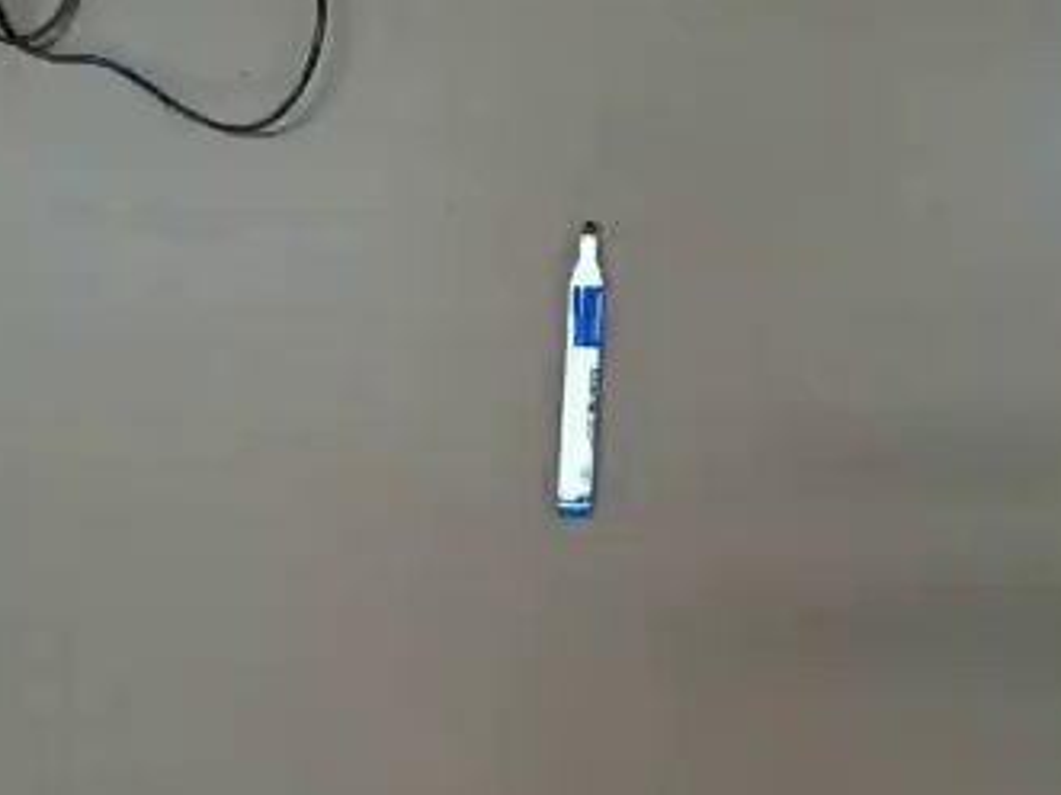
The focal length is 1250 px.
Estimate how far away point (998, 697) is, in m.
0.600
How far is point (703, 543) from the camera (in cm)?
59.5
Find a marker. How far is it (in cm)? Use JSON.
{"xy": [588, 283], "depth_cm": 57.6}
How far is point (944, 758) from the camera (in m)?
0.605
